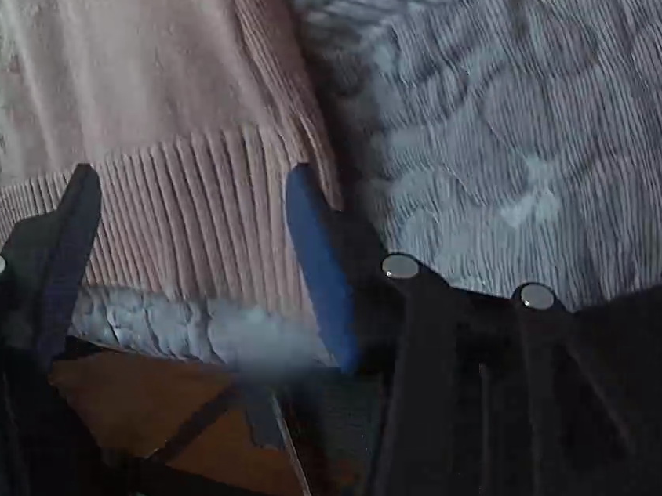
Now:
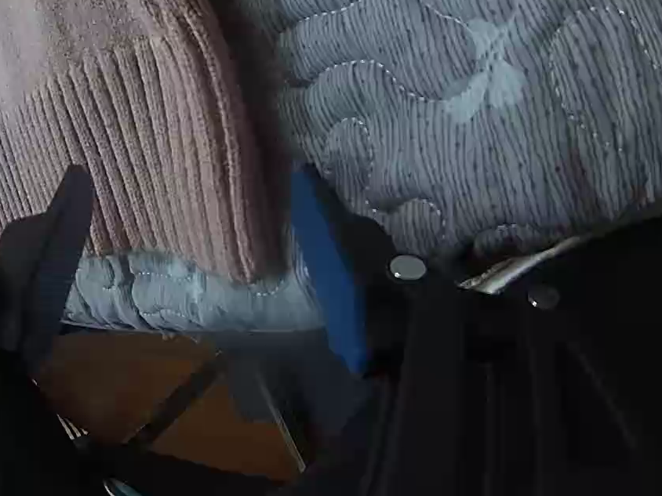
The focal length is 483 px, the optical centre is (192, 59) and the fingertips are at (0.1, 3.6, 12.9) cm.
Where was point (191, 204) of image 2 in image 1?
[284, 267]
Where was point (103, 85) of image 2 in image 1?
[209, 159]
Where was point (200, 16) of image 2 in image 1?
[313, 120]
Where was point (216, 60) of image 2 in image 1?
[324, 158]
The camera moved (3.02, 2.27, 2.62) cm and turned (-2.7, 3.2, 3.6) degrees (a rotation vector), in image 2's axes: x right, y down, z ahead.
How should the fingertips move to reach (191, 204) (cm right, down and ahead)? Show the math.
In image 1: (284, 267)
Lens distortion: too large to triangulate
Depth by eye ≈ 14.9 cm
Right of the camera = (x − centre x) × depth / focal length = (191 − 192) × 14.9 / 483 = 0.0 cm
Down from the camera = (y − centre y) × depth / focal length = (204 − 59) × 14.9 / 483 = 4.5 cm
Offset = (right, down, depth) − fingertips = (0.0, 4.5, 14.9) − (0.1, 3.6, 12.9) = (-0.1, 0.9, 2.0) cm
Is that point where the fingertips would close? no
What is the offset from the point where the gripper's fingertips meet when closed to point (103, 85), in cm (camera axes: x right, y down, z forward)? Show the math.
In image 1: (209, 159)
Lens distortion: small
Corrected for the turn = (209, 159) rotated by (2.7, -3.2, -3.6) degrees = (187, 135)
Shift in x = 187 − 103 = 84 px
Pixels from centre = 187 − 192 = -5 px
Depth = (focal length × move right − pixels from centre × move ahead) / shift = (483 × 3.02 − (-5) × 2.62) / 84 = (1458.66 − (-13.1)) / 84 = 1471.76 / 84 = 17.5 cm
Right of the camera = (x − centre x) × depth / focal length = (103 − 192) × 17.5 / 483 = -3.2 cm
Down from the camera = (y − centre y) × depth / focal length = (85 − 59) × 17.5 / 483 = 0.9 cm
Offset = (right, down, depth) − fingertips = (-3.2, 0.9, 17.5) − (0.1, 3.6, 12.9) = (-3.3, -2.7, 4.6) cm
Is that point where the fingertips would close? no
